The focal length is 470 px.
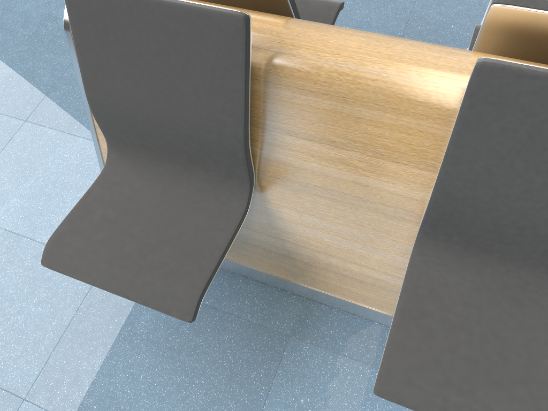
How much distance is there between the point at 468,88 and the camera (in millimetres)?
921

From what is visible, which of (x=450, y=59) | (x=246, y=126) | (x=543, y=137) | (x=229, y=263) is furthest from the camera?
(x=229, y=263)

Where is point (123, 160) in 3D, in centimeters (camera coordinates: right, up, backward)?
(-47, 14, -148)

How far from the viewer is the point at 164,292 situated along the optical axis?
1.24m

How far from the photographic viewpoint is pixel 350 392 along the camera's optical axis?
146 cm

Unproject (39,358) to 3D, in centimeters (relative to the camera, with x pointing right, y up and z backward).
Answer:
(-79, -52, -160)

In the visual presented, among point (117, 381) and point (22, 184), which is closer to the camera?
point (117, 381)

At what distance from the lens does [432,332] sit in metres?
1.13

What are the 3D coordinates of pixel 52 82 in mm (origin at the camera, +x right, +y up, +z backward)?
(-1059, 590, -2271)

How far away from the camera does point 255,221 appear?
1485mm

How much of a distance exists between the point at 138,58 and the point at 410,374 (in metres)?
1.00

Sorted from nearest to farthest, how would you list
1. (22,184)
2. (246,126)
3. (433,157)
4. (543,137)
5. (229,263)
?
(543,137) → (433,157) → (246,126) → (229,263) → (22,184)

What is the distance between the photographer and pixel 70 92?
87.6 inches

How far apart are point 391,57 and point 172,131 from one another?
601 mm

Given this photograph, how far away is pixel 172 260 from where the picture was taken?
1.29m

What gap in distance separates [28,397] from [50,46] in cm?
170

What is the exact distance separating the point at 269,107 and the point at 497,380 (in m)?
0.83

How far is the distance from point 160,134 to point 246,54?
1.27 ft

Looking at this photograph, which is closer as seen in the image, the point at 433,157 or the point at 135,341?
the point at 433,157

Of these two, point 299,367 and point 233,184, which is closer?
point 233,184

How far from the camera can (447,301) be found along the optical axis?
1178 millimetres

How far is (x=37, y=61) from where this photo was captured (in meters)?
2.36

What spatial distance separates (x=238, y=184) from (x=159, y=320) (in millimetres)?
603
